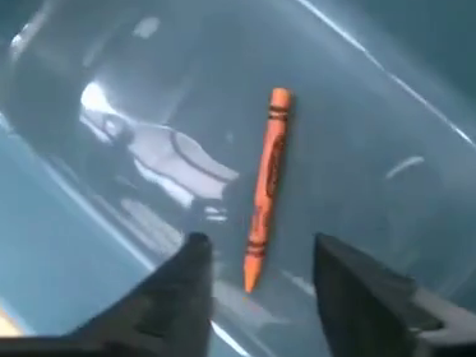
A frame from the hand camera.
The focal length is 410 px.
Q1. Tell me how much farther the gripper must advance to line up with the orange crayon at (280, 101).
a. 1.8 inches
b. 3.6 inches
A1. b

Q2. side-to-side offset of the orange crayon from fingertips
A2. right by 0.5 inches

